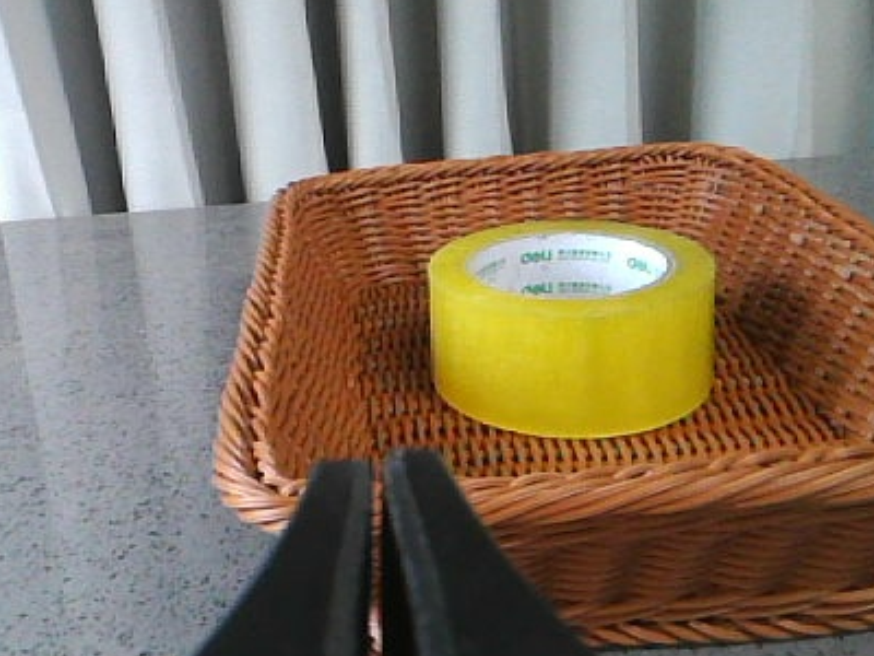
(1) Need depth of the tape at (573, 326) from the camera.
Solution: Approx. 38 centimeters.
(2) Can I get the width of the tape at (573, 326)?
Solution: Approx. 11 centimeters.
